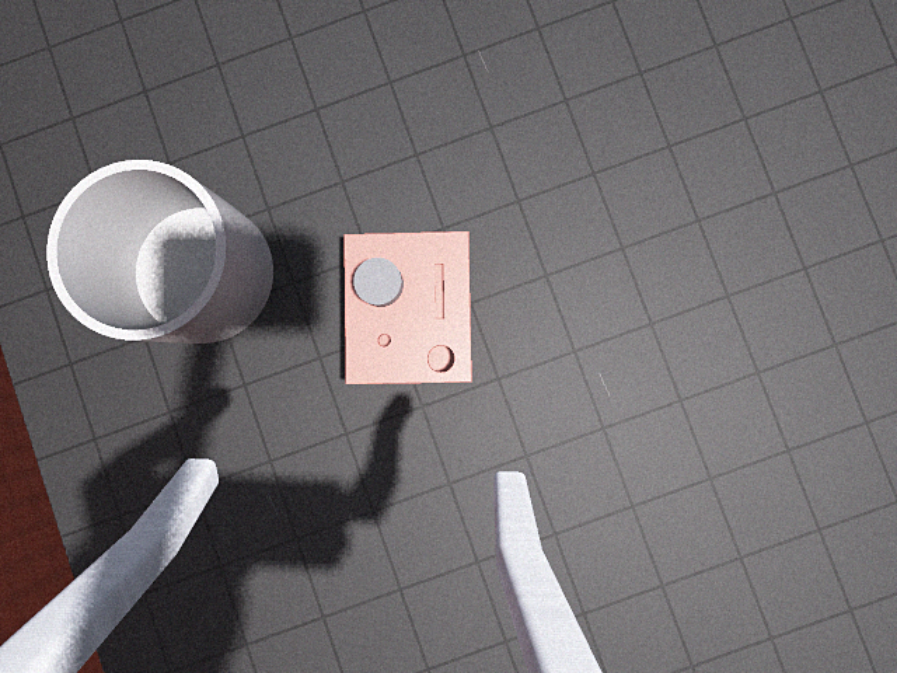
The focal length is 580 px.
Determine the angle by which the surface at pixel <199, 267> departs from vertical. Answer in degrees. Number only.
90
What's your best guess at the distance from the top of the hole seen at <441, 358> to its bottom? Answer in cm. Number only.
1
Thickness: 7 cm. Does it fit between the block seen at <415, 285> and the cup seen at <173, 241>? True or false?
False.
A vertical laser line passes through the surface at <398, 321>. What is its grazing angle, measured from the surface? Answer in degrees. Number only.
90
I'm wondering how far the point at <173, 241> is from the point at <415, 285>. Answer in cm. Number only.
14
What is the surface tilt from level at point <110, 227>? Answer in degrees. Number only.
89
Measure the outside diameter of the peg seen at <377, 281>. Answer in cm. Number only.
2
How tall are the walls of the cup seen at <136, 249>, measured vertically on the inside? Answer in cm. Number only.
6
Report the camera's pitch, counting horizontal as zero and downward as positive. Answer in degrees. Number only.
87
